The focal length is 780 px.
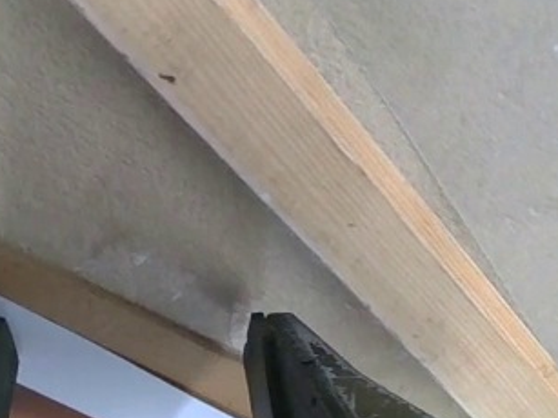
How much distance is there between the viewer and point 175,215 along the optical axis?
5.75 inches

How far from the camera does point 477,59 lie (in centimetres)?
14.8

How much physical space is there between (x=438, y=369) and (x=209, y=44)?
0.079 meters

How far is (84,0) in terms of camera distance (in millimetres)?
105

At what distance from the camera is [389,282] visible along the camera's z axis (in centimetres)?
14.1

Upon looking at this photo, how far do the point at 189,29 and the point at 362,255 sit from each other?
0.164 feet

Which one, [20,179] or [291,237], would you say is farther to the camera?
[291,237]

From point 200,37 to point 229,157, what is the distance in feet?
0.064

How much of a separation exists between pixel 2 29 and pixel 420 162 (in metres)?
0.081

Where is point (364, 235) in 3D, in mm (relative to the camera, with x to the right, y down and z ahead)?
(14, 4, 135)

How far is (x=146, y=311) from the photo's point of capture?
0.506ft

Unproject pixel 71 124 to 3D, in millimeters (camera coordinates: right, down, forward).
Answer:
(-36, -15, 133)

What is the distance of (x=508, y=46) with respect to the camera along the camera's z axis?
14.8 cm

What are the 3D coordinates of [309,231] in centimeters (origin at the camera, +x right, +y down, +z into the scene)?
(0.5, 0.4, 13.1)

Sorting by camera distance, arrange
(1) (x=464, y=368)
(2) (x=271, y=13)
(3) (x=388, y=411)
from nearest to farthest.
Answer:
(3) (x=388, y=411) < (2) (x=271, y=13) < (1) (x=464, y=368)

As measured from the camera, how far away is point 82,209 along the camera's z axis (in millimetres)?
140

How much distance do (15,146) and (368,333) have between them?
84 mm

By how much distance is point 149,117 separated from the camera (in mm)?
136

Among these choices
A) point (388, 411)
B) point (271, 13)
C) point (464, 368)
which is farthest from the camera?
point (464, 368)

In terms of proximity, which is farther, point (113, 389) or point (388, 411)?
point (113, 389)

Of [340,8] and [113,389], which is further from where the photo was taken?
[113,389]

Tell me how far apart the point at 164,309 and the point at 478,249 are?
0.217ft

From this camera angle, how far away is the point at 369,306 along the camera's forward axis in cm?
14.2
